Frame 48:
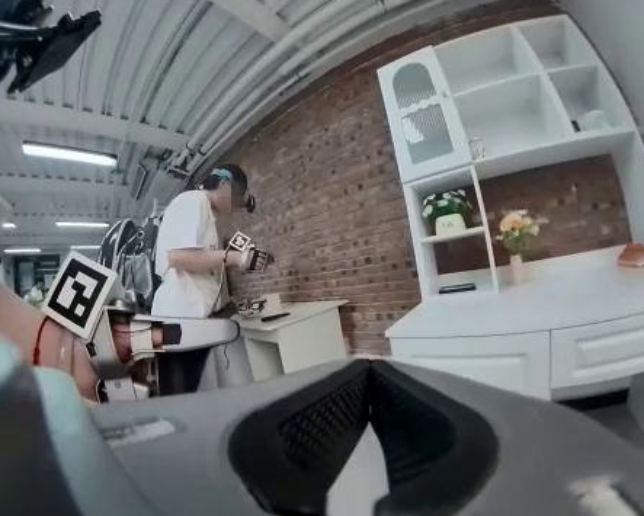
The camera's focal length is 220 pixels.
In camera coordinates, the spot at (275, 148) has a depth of 6 ft.
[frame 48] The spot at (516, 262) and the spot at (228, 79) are 9 ft apart.
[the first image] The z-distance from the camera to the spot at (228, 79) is 6 ft.
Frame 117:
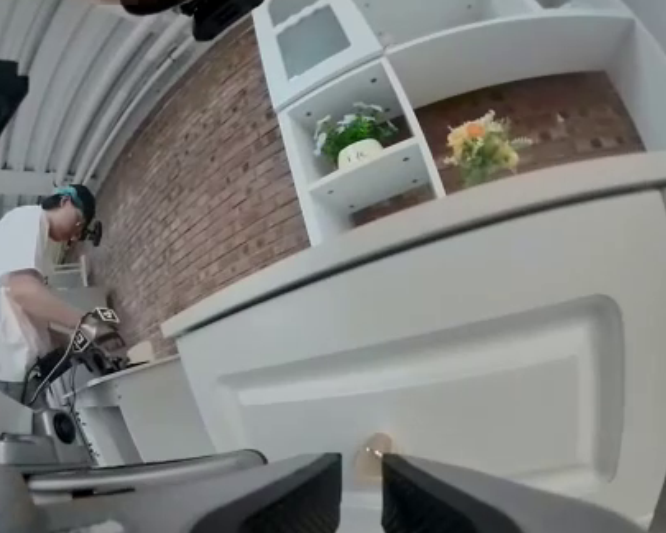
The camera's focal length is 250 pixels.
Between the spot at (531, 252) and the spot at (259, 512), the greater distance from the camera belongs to the spot at (531, 252).
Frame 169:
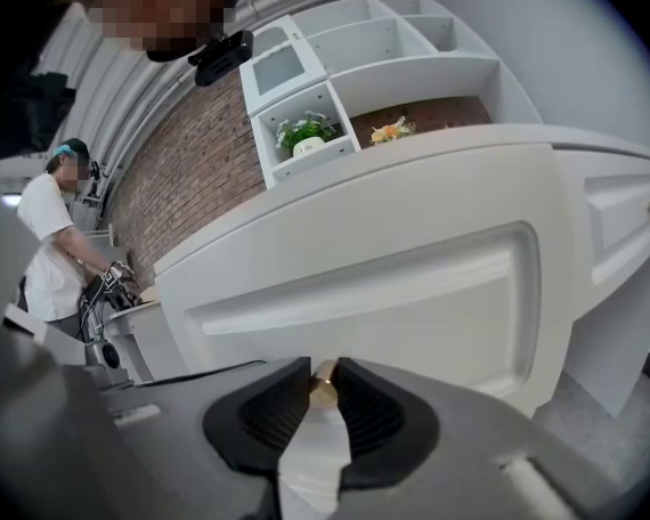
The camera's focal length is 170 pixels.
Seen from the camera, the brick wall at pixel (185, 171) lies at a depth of 3 ft.
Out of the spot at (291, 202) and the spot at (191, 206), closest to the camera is the spot at (291, 202).
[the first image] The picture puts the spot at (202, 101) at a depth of 7 ft.
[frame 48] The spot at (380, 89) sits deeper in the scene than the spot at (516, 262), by 2 ft.
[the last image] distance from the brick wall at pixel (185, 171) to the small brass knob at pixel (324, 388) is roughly 5 ft
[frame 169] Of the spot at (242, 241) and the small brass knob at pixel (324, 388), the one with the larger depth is the spot at (242, 241).
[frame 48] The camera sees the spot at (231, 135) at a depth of 7 ft.
